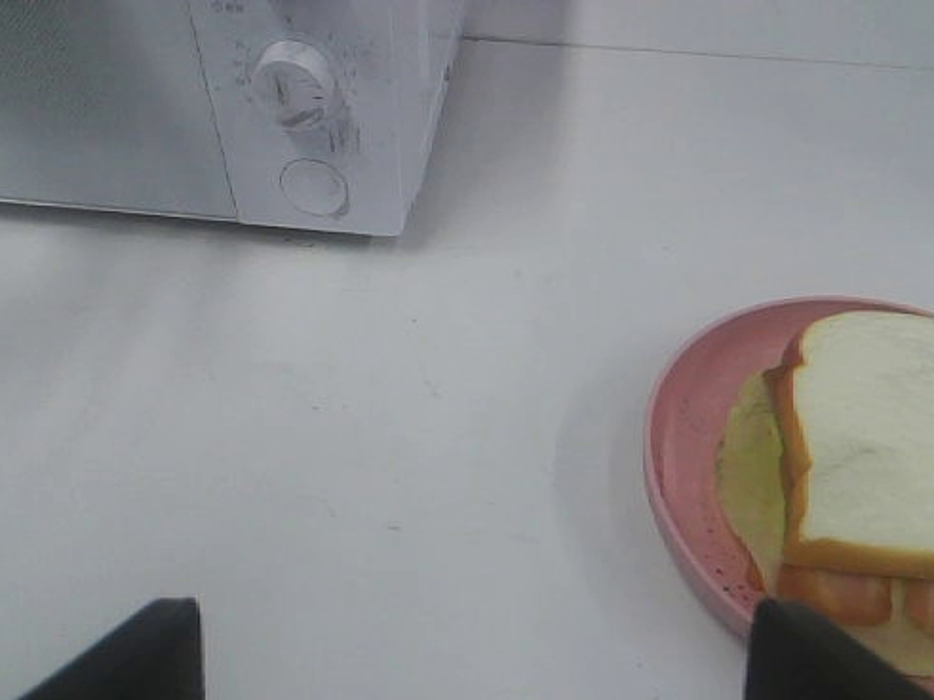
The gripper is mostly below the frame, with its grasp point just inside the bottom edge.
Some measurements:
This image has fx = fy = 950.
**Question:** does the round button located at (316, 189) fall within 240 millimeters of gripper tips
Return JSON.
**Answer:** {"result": false}

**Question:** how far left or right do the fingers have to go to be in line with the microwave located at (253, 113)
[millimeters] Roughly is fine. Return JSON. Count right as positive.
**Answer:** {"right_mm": -103}

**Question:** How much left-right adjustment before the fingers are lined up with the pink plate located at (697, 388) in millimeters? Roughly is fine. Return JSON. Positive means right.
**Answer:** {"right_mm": 111}

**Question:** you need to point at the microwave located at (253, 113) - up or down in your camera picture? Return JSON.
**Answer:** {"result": "up"}

